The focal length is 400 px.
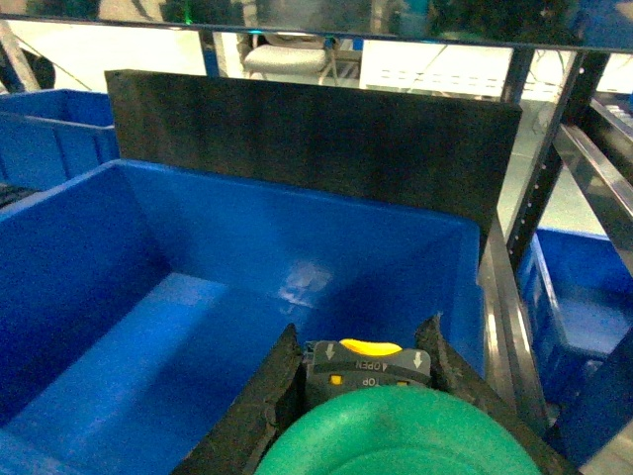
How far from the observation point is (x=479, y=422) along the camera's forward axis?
6.3 centimetres

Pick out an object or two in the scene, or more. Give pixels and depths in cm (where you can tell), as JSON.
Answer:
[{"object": "green button", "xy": [396, 435], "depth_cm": 6.1}, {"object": "big blue bin", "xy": [80, 248]}]

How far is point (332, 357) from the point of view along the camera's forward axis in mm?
86

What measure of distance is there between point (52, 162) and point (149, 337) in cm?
55.0

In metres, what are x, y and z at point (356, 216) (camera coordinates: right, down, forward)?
(0.038, -0.034, 0.432)

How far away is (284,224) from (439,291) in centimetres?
19.2

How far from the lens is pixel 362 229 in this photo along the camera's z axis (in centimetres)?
43.7

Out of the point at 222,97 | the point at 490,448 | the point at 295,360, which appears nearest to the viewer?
the point at 490,448

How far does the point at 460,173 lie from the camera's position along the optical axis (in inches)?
15.45

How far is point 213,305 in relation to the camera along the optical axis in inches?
20.70

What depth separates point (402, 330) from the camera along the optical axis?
1.586 feet

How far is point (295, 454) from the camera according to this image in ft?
0.237

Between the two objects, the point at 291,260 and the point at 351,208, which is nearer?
the point at 351,208

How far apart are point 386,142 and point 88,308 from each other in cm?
42.2

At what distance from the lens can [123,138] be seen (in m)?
0.516

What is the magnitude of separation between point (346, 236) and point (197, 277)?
0.246m

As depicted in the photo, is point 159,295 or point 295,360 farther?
point 159,295

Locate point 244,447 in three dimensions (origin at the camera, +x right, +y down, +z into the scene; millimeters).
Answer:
(-12, 31, 62)
